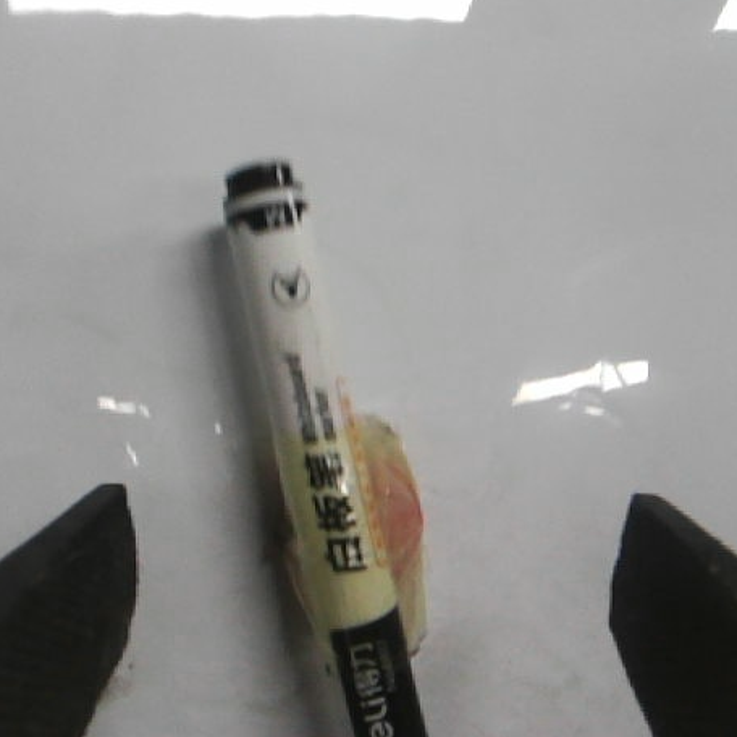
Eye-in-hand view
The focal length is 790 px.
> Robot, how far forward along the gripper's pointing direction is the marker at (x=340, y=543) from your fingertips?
1.9 centimeters
